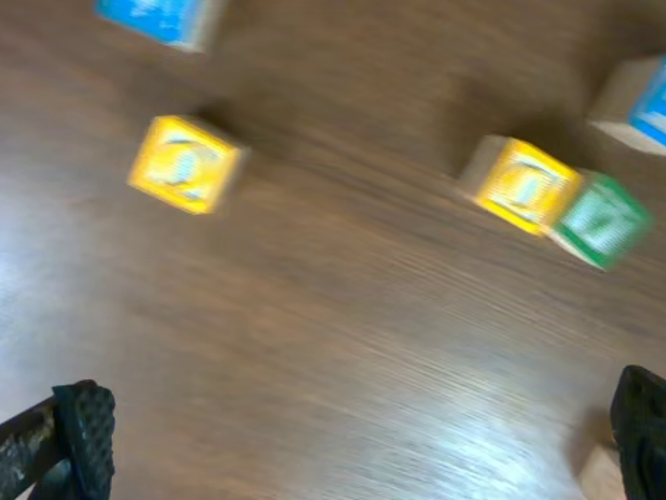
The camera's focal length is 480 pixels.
Which way must the camera pan, right or left, for the small cube at (603, 222) to arrive at the middle of the frame?
right
If we want the small cube at (603, 222) and the block at (188, 163) less likely to touch, which way should the small cube at (603, 222) be nudged sideways in the picture, left or right?
right
